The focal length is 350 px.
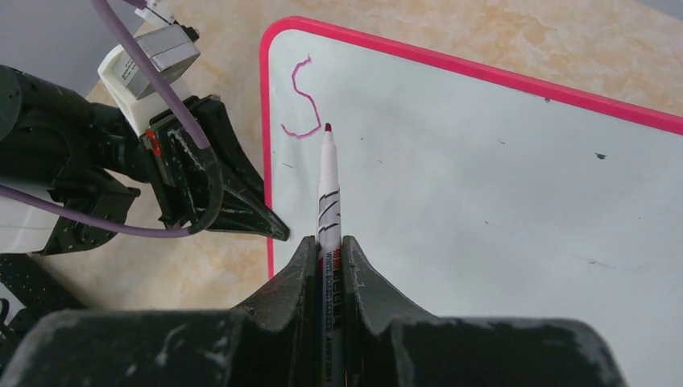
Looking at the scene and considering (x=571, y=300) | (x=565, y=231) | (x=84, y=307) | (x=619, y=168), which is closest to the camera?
(x=619, y=168)

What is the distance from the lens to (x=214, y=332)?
0.033 metres

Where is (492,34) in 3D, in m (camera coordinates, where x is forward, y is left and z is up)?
(0.397, -0.173, 0.186)

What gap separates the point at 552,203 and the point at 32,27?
2.033 feet

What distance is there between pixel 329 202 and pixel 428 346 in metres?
0.102

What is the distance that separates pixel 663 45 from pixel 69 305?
0.733 metres

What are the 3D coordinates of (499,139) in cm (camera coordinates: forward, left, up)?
(18.3, -8.3, 3.0)

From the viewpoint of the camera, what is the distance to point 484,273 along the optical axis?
23.3cm

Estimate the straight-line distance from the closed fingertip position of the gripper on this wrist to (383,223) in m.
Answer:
0.105

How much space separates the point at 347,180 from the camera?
0.798 feet

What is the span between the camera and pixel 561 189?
18.3 cm

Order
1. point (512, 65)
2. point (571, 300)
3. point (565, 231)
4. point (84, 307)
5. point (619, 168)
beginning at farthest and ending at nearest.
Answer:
1. point (84, 307)
2. point (512, 65)
3. point (571, 300)
4. point (565, 231)
5. point (619, 168)

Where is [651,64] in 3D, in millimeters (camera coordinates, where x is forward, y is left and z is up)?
(358, -322, 136)

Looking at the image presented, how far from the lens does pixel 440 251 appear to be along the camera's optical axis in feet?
0.782

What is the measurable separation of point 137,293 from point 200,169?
263mm

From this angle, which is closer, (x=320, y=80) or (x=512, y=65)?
(x=320, y=80)

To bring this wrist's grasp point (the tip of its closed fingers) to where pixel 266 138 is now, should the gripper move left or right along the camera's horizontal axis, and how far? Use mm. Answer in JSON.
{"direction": "left", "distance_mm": 51}

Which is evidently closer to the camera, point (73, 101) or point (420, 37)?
point (73, 101)

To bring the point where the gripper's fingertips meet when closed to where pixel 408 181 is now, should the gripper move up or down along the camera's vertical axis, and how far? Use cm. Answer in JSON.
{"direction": "up", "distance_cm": 2.9}

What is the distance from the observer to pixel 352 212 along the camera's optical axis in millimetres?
256

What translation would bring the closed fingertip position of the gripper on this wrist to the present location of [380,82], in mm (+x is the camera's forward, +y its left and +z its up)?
(46, -26, 84)

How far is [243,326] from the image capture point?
3.3cm

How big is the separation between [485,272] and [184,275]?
34.6 cm

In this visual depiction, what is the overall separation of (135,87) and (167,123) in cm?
3.0

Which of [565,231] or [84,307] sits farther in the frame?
[84,307]

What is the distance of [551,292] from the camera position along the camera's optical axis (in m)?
0.219

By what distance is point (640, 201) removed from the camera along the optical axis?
0.169 m
